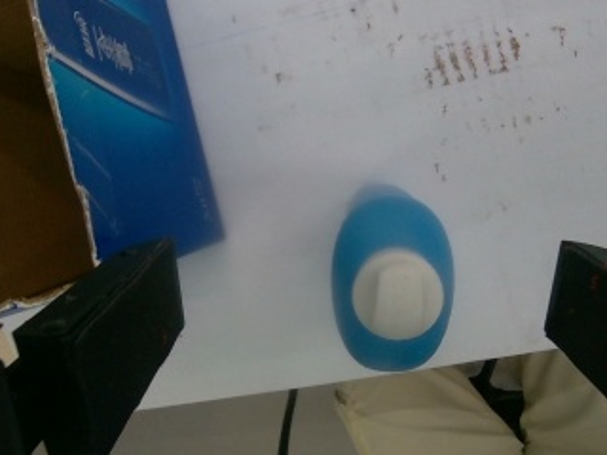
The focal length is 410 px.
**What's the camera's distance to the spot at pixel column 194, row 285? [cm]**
About 35.2 cm from the camera.

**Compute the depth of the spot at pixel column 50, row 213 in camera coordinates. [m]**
About 0.290 m from the camera.

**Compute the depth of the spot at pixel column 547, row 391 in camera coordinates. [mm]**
About 476 mm.

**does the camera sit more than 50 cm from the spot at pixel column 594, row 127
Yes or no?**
No

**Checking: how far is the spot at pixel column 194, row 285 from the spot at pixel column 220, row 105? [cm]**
Close to 15.0 cm.

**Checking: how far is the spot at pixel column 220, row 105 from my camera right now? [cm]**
Roughly 33.3 cm from the viewpoint.

